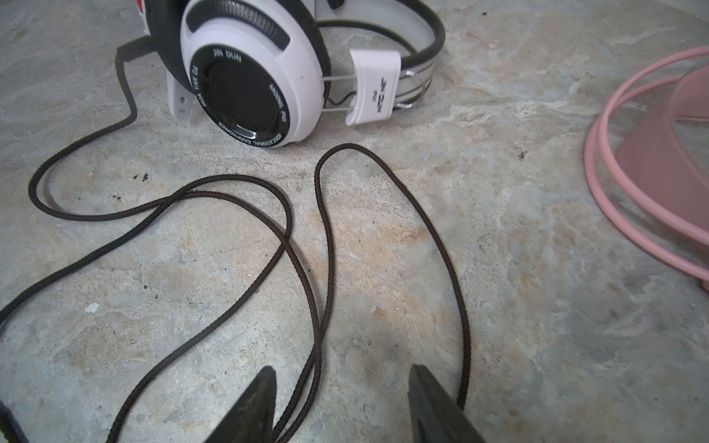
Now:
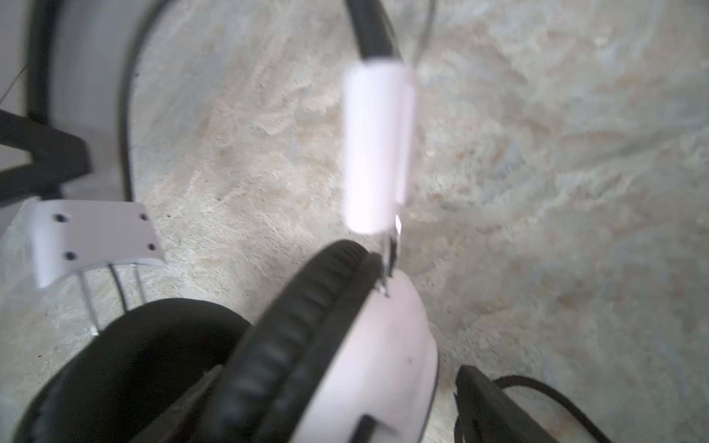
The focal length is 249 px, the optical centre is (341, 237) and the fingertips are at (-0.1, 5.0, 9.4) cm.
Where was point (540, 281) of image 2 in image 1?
[427, 157]
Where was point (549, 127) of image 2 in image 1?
[454, 80]
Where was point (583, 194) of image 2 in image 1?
[462, 118]
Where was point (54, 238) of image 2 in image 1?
out of view
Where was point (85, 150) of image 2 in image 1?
out of view
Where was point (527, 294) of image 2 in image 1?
[418, 163]
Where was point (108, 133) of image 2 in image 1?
out of view
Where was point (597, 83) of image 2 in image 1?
[484, 66]
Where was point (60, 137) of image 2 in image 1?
out of view
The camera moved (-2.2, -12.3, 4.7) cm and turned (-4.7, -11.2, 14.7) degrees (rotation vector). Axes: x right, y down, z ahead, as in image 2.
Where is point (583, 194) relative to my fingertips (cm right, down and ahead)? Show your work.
Match in image 1: (462, 118)
Lens distortion: small
With the camera's turn undone = (462, 118) rotated by (4.7, 11.2, -14.7) degrees = (492, 37)
Parallax in y = 37 − 194 = -157 px
Pixels from centre = 37 − 237 = -200 px
Depth = (focal length × move down − pixels from centre × move ahead) / parallax = (249 × (-12.3) − (-200) × 4.7) / (-157) = (-3062.7 − (-940)) / (-157) = -2122.7 / (-157) = 13.5 cm
Right of the camera = (x − centre x) × depth / focal length = (583 − 341) × 13.5 / 249 = 13.1 cm
Down from the camera = (y − centre y) × depth / focal length = (194 − 237) × 13.5 / 249 = -2.3 cm
From the fingertips = (right, down, depth) − fingertips = (13.1, -2.3, 13.5) − (-0.1, 5.0, 9.4) = (13.2, -7.3, 4.1) cm
Would closing now pinch that exact spot? no
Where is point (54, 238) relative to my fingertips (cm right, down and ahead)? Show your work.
Match in image 1: out of view, so can't triangulate
Estimated depth ≈ 10.3 cm
Right of the camera = (x − centre x) × depth / focal length = (54 − 341) × 10.3 / 249 = -11.9 cm
Down from the camera = (y − centre y) × depth / focal length = (238 − 237) × 10.3 / 249 = 0.0 cm
From the fingertips = (right, down, depth) − fingertips = (-11.9, 0.0, 10.3) − (-0.1, 5.0, 9.4) = (-11.8, -5.0, 0.9) cm
Would closing now pinch that exact spot? no
